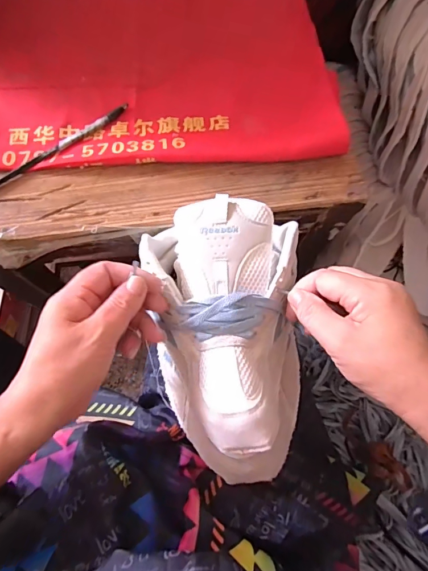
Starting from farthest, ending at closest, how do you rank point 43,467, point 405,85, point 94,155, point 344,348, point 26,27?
point 405,85 → point 26,27 → point 94,155 → point 43,467 → point 344,348

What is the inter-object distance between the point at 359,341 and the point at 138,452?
22.9 cm

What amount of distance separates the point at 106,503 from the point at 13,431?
107 mm

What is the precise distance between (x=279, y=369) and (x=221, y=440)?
0.302 ft

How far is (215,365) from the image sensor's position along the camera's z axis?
30.8 centimetres

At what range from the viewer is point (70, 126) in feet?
1.30

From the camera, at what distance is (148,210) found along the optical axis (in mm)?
378

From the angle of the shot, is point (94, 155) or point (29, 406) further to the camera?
point (94, 155)

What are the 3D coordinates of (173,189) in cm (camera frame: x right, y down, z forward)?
(-4.1, -9.7, 38.4)

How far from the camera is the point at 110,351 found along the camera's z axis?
275 millimetres

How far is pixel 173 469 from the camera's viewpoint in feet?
1.21

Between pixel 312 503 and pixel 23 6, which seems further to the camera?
pixel 23 6

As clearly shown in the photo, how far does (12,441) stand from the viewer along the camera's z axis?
24.4 centimetres

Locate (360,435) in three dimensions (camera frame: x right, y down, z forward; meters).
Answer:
(0.260, 0.267, 0.732)

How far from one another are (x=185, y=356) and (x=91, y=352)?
0.10 meters

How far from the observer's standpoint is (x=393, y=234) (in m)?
0.65

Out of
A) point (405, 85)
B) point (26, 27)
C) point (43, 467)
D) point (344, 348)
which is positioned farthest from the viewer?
point (405, 85)

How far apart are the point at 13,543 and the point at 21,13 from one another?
520mm

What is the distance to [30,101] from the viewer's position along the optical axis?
15.78 inches

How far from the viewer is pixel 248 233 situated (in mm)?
322

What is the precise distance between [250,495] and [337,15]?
67.4 cm

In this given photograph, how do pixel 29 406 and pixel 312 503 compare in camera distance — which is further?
pixel 312 503

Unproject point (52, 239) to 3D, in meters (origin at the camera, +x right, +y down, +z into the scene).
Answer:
(-0.161, -0.046, 0.372)
